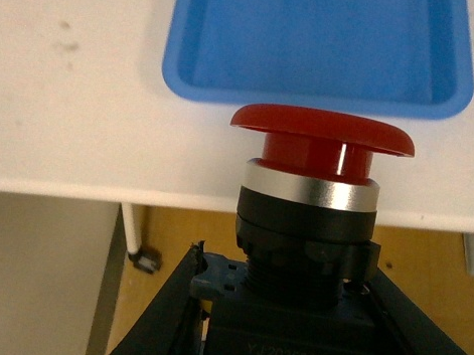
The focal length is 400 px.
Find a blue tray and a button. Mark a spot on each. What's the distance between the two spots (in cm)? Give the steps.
Blue tray: pixel (316, 48), depth ≈ 39.3 cm
Button: pixel (316, 208), depth ≈ 7.5 cm
Offset in the image plane ≈ 13.7 cm
Depth offset = 39.3 - 7.5 = 31.8 cm
Distance = √(offset in the image plane² + depth offset²) = √(13.7² + 31.8²) = 34.6 cm
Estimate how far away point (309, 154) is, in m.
0.078
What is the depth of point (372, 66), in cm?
38.2
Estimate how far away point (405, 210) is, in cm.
33.7
